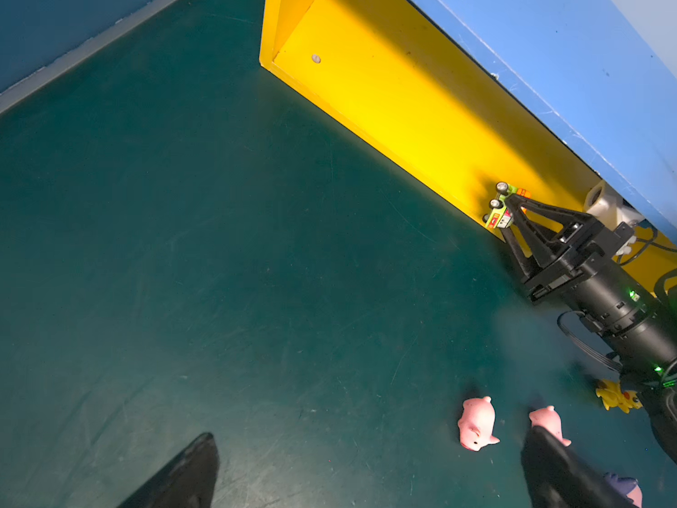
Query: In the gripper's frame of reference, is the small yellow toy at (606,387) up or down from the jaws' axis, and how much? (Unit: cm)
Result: down 21.7 cm
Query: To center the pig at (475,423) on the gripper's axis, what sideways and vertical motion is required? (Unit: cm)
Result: right 10.2 cm, down 17.0 cm
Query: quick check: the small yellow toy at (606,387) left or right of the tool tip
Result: right
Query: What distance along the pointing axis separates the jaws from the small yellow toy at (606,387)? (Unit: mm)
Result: 218 mm
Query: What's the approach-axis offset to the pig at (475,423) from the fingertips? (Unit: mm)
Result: 134 mm
